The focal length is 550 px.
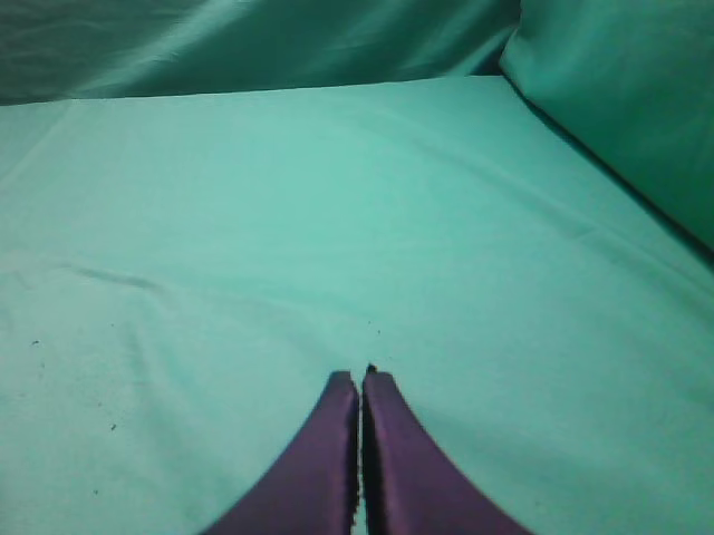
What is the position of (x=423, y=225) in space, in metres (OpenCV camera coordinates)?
(0.046, -0.015, 0.391)

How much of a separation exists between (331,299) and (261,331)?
0.154 feet

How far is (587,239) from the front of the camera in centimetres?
36.3

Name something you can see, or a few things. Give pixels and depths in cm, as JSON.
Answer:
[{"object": "draped cloth", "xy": [625, 100], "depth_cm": 38.8}]

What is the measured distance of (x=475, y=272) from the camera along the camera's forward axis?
347 mm

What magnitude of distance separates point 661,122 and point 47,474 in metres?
0.402

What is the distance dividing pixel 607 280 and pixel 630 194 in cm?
10.1

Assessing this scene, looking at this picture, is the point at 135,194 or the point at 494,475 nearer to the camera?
the point at 494,475

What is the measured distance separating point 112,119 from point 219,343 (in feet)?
1.219

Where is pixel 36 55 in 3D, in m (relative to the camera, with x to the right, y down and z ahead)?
(-0.356, -0.212, 0.608)

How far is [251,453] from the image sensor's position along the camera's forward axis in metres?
0.259

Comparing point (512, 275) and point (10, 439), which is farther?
point (512, 275)

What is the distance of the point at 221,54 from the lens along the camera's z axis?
0.599 m

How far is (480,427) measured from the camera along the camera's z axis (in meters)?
0.260

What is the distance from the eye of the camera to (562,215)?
385 mm

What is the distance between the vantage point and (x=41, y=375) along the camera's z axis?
1.001 feet

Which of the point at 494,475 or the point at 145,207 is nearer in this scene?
the point at 494,475

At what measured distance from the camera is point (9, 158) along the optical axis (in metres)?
0.525
